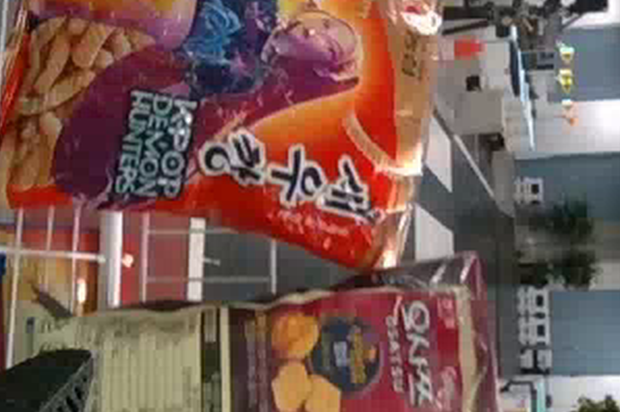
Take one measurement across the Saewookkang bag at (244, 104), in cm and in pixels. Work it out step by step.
True size ≈ 20.6 cm
Edge pixels: (10, 34), (419, 157)
Size in the image = √((419 - 10)² + (157 - 34)²) = 427 px
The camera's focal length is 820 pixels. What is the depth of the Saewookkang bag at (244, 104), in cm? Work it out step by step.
Distance from the camera = focal length · true size / size in the image = 820 · 20.6 / 427 = 39.6 cm
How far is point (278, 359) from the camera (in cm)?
37.3
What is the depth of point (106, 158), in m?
0.37
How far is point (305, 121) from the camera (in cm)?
39.9
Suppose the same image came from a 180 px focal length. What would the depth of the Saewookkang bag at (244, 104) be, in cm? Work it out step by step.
Distance from the camera = focal length · true size / size in the image = 180 · 20.6 / 427 = 8.7 cm
